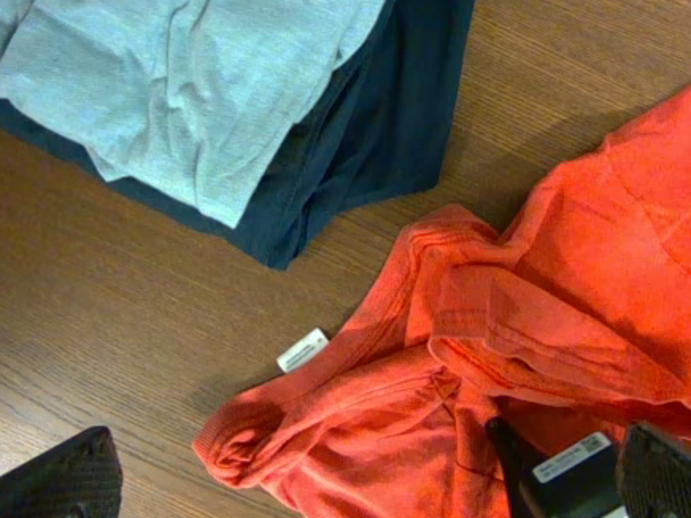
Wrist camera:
Question: Is the fabric @ <175, 85> located on the left relative to the gripper in this image?
1) Yes 2) No
Answer: 1

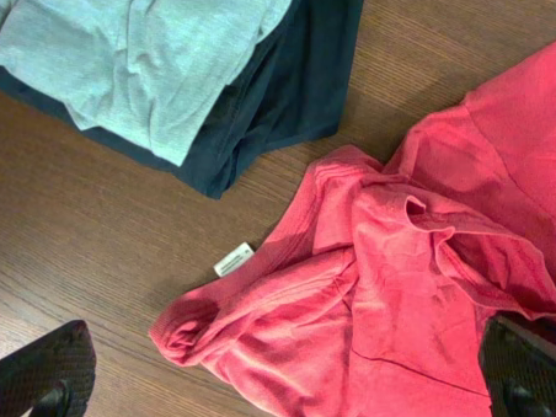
Question: Is the grey cloth @ <132, 46> located on the left relative to the gripper in this image?
1) No 2) Yes
Answer: 2

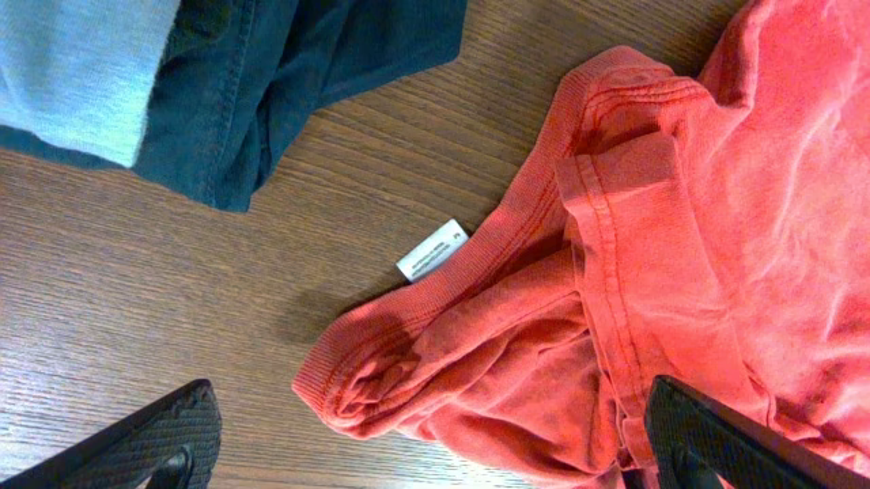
Question: Is the dark blue garment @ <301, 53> located on the left relative to the gripper in this image?
1) No 2) Yes
Answer: 2

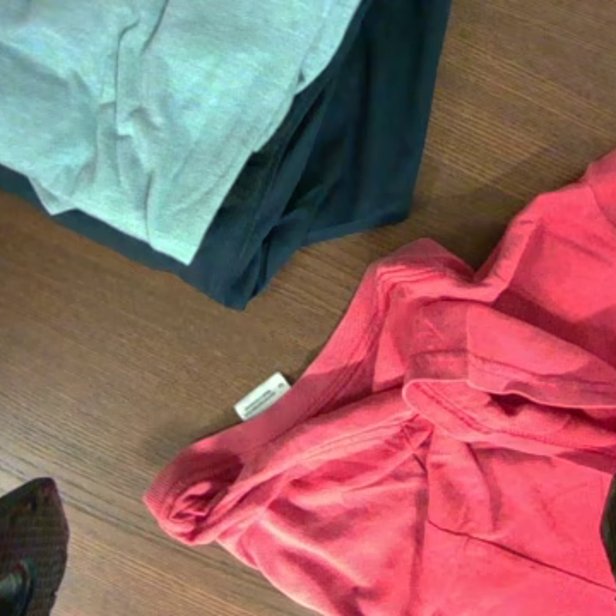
Question: Is the small white tag located on the left relative to the gripper in this image?
1) Yes 2) No
Answer: 1

